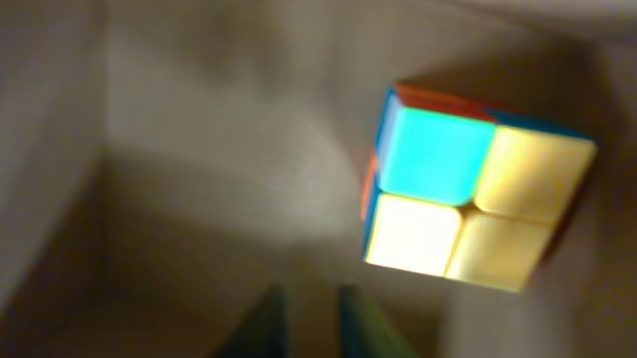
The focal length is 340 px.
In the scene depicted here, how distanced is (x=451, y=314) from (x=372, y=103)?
0.11 m

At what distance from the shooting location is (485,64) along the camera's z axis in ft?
0.41

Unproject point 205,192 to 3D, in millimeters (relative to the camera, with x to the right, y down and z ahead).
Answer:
(-55, 7, 162)

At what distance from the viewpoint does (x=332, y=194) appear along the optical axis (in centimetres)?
15.3

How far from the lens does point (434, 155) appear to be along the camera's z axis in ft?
0.34

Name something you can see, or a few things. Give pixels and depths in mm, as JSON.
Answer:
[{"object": "coloured puzzle cube", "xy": [474, 202], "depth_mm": 109}]

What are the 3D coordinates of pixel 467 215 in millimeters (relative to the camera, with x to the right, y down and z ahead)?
(49, 12, 110)

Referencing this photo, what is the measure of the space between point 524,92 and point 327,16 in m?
0.08

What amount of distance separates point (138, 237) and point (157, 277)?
0.085ft

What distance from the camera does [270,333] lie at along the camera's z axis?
0.08 meters

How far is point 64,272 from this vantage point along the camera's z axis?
156 mm

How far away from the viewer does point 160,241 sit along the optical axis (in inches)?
6.97

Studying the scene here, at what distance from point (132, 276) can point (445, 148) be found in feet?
0.58

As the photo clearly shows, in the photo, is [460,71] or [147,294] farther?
[147,294]

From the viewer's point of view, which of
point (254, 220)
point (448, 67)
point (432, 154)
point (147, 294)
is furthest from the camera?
point (147, 294)

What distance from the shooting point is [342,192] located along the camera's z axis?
15.2 cm

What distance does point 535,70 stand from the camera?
0.12m

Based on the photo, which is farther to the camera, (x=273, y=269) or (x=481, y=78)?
(x=273, y=269)
